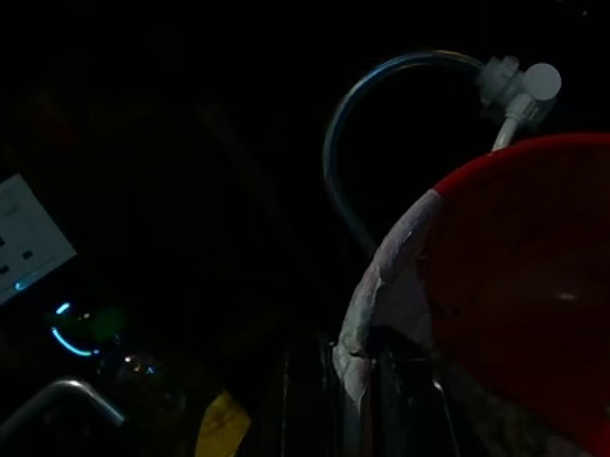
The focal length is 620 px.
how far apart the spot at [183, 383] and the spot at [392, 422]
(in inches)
14.8 inches

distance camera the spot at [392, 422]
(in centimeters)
8.1 centimeters

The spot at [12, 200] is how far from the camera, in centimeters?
48.4 centimeters

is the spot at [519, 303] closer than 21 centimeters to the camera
Yes

